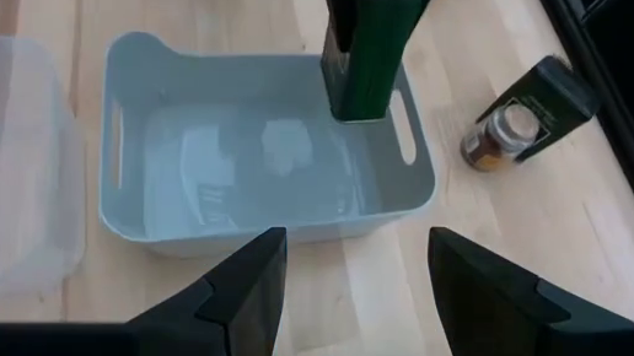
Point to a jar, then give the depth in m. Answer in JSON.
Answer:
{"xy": [499, 136], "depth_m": 0.313}

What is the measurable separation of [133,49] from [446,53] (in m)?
0.295

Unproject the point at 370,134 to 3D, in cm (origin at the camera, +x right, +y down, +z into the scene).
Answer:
(4.5, -3.6, 33.1)

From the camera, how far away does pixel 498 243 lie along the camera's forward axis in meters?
0.331

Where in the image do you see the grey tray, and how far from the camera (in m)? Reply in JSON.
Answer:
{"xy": [256, 157], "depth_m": 0.318}

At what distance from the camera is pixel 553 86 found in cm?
30.1

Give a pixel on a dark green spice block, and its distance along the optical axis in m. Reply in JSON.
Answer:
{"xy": [371, 55], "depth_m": 0.192}

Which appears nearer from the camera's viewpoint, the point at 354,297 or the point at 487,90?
the point at 354,297

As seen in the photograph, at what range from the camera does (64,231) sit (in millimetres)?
271

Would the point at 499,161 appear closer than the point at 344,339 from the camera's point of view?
No

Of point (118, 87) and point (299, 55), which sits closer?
point (118, 87)

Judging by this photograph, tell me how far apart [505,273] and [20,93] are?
1.166ft

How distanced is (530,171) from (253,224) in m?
0.257

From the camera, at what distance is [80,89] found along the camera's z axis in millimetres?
312

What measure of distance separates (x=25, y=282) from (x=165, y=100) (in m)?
0.157

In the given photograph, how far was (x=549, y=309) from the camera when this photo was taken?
6.2 cm

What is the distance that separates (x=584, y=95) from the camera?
0.301 m

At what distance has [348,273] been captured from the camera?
0.298m

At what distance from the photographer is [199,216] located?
11.50 inches

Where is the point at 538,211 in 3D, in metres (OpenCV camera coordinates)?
(0.197, 0.030, 0.350)
